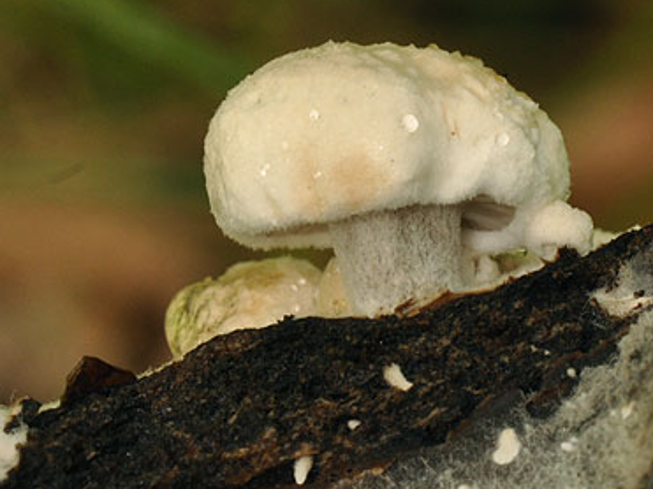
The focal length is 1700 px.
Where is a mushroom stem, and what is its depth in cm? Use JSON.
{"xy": [398, 255], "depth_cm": 7.2}
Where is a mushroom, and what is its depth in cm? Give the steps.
Pixel: (388, 166)
Endpoints: (208, 141), (588, 218)
Apparent span = sqrt((588 - 208)^2 + (218 - 141)^2) = 388 px
Real span: about 1.6 cm
Distance = focal length * real span / apparent span = 1700 * 1.6 / 388 = 7.0 cm
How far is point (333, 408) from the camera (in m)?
0.066
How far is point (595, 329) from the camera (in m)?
0.068
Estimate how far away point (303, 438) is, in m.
0.066
